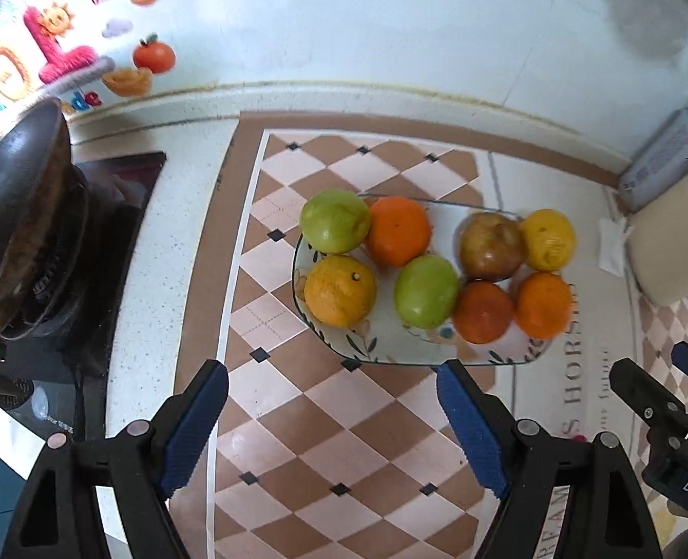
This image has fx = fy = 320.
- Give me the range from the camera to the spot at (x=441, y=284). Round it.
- The distance from the camera to the spot at (x=441, y=284) is 24 centimeters.
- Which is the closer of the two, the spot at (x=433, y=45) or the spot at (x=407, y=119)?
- Between the spot at (x=433, y=45) and the spot at (x=407, y=119), the one more in the foreground is the spot at (x=433, y=45).
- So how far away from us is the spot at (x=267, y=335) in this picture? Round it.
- The z-distance from the camera to the spot at (x=267, y=335) is 28 centimeters.
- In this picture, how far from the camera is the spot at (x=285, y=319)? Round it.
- The camera is separated from the spot at (x=285, y=319) by 29 centimeters.
